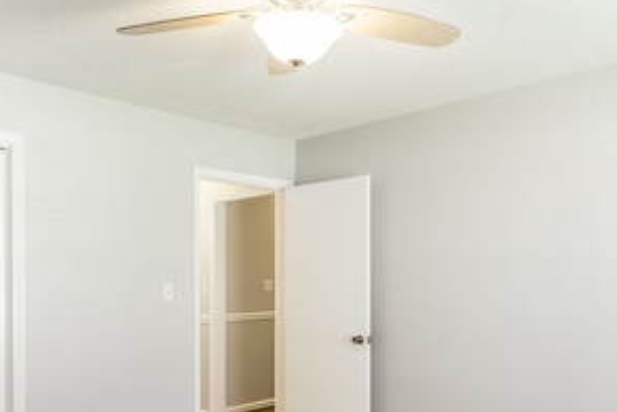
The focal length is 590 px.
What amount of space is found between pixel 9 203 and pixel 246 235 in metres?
2.75

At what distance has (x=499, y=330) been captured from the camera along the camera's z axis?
329 cm

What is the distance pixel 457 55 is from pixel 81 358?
253 centimetres

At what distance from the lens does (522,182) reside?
130 inches

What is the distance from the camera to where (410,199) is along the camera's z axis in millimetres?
3829

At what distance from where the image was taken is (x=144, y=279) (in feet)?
11.7

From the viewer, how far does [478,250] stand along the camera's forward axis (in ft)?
11.3

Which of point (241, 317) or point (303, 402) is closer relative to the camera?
point (303, 402)

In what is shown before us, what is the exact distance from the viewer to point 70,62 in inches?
118

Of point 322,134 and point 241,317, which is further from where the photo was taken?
point 241,317

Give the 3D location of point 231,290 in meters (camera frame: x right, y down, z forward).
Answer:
(-0.71, 0.80, 5.41)

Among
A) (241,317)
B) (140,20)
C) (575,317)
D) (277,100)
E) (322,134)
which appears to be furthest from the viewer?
(241,317)

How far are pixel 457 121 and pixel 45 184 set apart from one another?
2.37 meters

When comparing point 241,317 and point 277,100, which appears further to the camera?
point 241,317

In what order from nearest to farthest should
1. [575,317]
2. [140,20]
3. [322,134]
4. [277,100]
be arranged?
[140,20] → [575,317] → [277,100] → [322,134]

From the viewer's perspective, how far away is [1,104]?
10.2ft

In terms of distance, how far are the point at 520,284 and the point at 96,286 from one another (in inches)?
93.9

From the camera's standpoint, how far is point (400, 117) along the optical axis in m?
3.93

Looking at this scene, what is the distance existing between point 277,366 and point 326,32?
10.4 ft

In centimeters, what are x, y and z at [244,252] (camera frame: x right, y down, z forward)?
(-61, 46, 560)

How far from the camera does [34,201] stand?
10.4 feet

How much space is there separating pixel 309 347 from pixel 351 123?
159cm

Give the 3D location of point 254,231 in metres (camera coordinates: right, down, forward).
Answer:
(-0.52, 0.27, 5.72)
